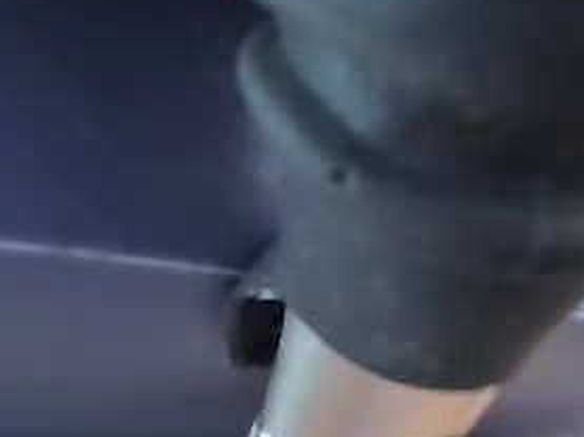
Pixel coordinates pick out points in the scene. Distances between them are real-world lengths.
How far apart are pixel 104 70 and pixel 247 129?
0.069 feet

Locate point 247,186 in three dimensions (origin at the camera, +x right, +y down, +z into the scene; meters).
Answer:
(-0.006, -0.004, 0.087)

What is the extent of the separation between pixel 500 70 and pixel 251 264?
0.038 metres

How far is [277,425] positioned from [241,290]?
1.9 centimetres

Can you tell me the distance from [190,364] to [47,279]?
2.5 cm

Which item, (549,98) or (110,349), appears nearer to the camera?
(549,98)

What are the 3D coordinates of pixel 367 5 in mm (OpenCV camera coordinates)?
(7, -20, 63)

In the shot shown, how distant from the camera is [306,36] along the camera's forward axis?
68mm

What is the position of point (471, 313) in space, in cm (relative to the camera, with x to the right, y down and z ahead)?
(1.9, 1.1, 7.3)

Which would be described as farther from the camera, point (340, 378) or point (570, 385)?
point (570, 385)

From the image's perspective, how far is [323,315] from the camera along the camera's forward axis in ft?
0.250

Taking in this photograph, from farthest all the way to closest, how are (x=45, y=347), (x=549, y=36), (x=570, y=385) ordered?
(x=570, y=385) → (x=45, y=347) → (x=549, y=36)

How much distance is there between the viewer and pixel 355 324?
75 mm

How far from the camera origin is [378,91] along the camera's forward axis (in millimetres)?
67

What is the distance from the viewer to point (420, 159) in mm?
68

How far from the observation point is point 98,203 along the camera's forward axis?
0.079m

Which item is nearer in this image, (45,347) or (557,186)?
(557,186)

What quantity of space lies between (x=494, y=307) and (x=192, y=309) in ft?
0.123

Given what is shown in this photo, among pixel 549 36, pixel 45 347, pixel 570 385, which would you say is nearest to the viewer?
pixel 549 36

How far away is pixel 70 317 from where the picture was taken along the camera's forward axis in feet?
0.275

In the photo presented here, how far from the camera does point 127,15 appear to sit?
9.0 centimetres

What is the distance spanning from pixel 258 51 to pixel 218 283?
0.098 ft

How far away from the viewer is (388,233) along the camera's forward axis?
72 mm
